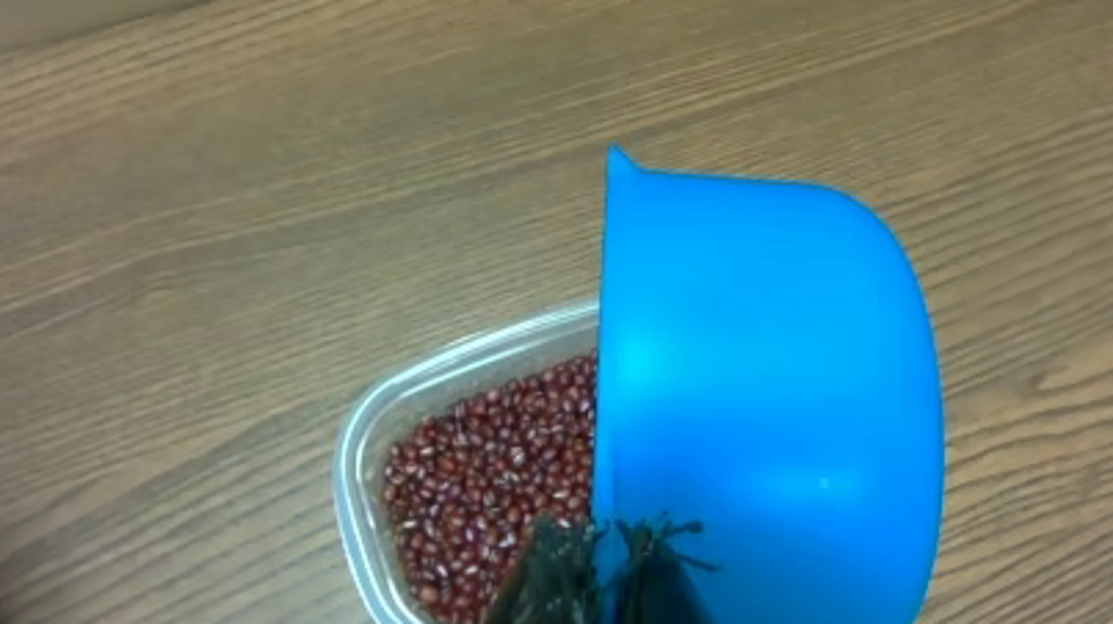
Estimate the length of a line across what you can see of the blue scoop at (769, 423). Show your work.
True size ≈ 3.7 cm
Endpoints: (599, 418), (942, 429)
Apparent size = √((942 - 599)² + (429 - 418)²) = 343 px
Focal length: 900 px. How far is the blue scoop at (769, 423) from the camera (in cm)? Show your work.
Distance = focal length · true size / apparent size = 900 · 3.7 / 343 = 9.7 cm
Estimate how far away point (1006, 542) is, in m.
0.414
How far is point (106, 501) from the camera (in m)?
0.397
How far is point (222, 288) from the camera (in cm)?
44.3
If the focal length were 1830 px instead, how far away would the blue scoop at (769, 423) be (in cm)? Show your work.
Distance = focal length · true size / apparent size = 1830 · 3.7 / 343 = 19.7 cm
